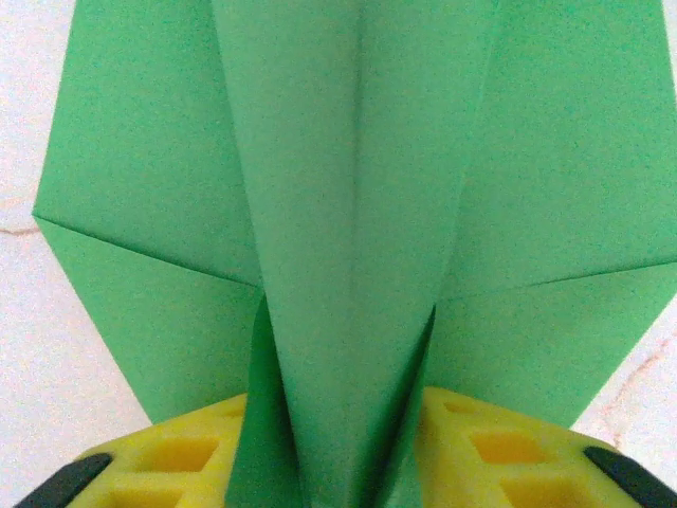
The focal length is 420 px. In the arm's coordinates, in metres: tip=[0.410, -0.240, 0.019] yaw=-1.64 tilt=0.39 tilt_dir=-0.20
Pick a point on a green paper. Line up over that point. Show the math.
Green paper: pixel (167, 332)
Where the gripper would land: (346, 408)
Error right in the picture: about -0.038 m
Error up in the picture: about 0.019 m
Picture right, in the arm's axes = (cos(yaw), sin(yaw)) = (cos(-1.64), sin(-1.64)) = (-0.069, -0.998)
Picture up, in the arm's axes = (-sin(yaw), cos(yaw)) = (0.998, -0.069)
Move = error right * picture right + error up * picture up = -0.038 * (-0.069, -0.998) + 0.019 * (0.998, -0.069) = (0.022, 0.037) m
New position = tip + move = (0.410, -0.240) + (0.022, 0.037) = (0.432, -0.203) m
Distance to move = sqrt(0.022^2 + 0.037^2) = 0.043 m
Lined up before moving (within 0.02 m)? 0.043 >= 0.02, so no
